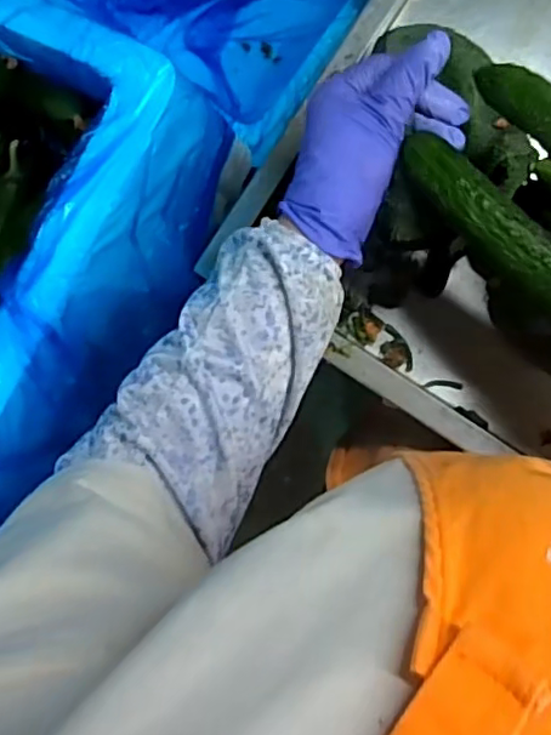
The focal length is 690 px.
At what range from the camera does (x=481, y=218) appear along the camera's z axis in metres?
0.37

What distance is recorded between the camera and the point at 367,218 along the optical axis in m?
0.40

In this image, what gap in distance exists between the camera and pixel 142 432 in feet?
1.25

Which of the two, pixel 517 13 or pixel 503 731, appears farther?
pixel 517 13

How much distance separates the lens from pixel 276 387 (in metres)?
0.41

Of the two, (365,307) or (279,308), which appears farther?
(365,307)

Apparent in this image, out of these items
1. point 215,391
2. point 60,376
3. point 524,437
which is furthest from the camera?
point 524,437

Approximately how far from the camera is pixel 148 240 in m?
0.45

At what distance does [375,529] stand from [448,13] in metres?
0.42

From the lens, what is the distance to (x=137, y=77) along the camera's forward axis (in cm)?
38.4

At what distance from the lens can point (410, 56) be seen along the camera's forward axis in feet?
1.20

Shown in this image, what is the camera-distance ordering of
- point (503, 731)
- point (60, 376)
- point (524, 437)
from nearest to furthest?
point (503, 731) < point (60, 376) < point (524, 437)

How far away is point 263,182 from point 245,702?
0.38m

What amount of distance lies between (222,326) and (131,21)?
571mm

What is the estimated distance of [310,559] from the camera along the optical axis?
0.790 feet

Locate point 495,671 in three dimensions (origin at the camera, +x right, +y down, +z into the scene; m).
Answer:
(0.059, 0.079, 0.195)

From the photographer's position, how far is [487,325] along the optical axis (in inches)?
20.30

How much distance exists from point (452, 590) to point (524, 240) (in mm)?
213

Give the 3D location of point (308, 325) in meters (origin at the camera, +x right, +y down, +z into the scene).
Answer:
(0.020, -0.025, 0.394)

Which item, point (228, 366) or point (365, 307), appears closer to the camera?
point (228, 366)

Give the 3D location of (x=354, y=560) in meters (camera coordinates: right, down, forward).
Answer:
(0.027, 0.061, 0.237)

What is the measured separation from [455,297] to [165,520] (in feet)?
0.88

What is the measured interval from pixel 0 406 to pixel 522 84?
0.35 m
